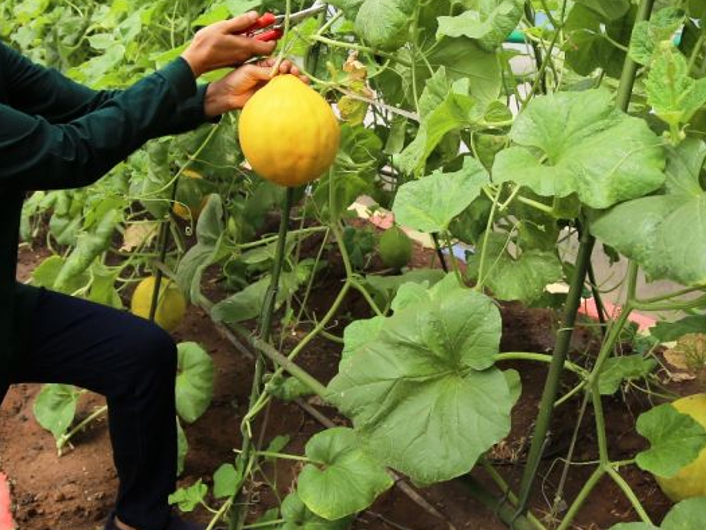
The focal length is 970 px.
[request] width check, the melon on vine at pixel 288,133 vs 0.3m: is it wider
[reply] No
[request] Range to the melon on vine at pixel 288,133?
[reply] The depth is 1.33m.
